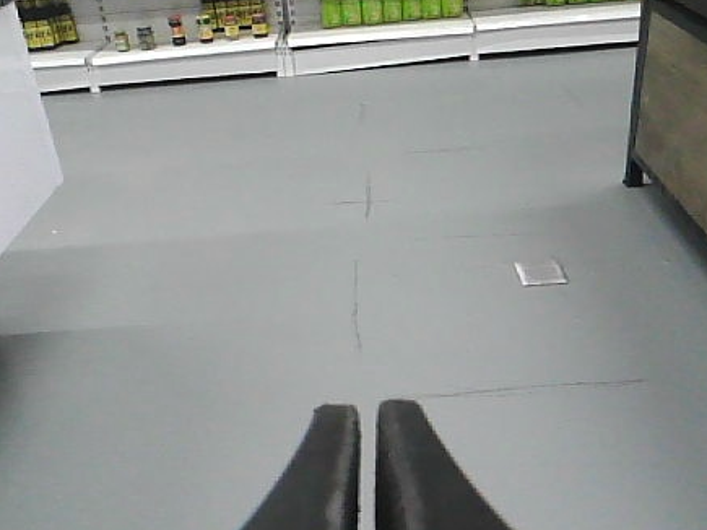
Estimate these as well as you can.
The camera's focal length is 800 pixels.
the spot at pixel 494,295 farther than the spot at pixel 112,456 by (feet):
1.3
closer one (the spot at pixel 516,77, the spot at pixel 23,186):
spot at pixel 23,186
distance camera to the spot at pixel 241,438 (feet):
5.2
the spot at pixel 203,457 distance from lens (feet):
5.1
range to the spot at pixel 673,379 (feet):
5.3
